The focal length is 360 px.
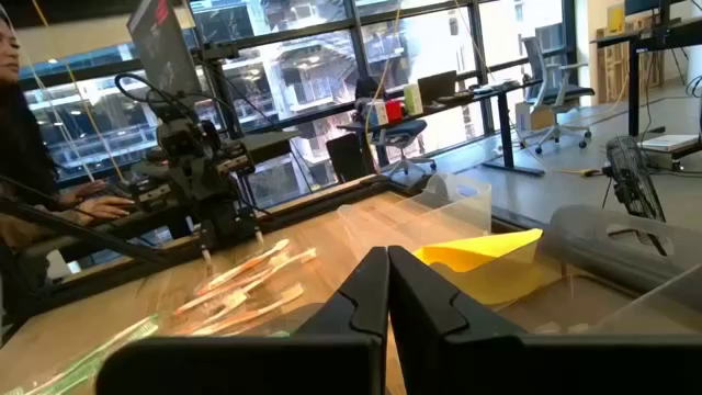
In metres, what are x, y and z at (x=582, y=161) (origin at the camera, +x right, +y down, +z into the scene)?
(2.059, -0.332, 3.212)

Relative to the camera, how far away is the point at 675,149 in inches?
104.70

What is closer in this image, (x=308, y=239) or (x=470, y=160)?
(x=308, y=239)

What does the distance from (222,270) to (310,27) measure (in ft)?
11.593

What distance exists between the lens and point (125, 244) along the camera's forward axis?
2.154 feet

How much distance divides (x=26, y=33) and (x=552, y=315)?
3.887 m

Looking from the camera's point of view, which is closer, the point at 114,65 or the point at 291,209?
the point at 291,209

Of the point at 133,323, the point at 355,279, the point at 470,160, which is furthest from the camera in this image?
the point at 470,160

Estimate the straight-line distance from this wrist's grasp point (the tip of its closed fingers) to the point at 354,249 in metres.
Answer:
0.477

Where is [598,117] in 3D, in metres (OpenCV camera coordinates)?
(2.974, -0.992, 4.336)

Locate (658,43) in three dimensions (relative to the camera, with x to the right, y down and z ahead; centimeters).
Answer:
(210.8, -108.5, 245.6)

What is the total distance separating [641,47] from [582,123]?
1748 millimetres

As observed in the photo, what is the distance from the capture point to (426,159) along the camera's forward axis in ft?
13.458

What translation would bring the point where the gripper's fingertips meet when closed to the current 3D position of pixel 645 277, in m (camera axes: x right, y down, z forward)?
(0.254, 0.054, 0.213)

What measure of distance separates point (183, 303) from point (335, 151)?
278.0cm

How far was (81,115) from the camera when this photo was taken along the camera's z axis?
10.017 feet

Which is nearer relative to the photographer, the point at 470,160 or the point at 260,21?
the point at 260,21

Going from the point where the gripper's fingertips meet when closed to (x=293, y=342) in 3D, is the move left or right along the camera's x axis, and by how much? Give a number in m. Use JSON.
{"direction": "left", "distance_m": 0.017}

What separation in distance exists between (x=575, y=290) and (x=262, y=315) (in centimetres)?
36.6

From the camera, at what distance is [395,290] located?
0.276 feet

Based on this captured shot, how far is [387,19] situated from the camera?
3886mm

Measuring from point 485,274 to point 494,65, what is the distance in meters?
4.778

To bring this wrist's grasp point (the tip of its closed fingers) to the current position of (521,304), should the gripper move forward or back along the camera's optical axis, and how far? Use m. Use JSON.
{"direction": "forward", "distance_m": 0.253}

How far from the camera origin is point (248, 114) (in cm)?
359.1

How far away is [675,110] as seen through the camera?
360.6 cm

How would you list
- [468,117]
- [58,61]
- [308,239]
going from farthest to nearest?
[468,117]
[58,61]
[308,239]

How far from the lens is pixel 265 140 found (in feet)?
4.051
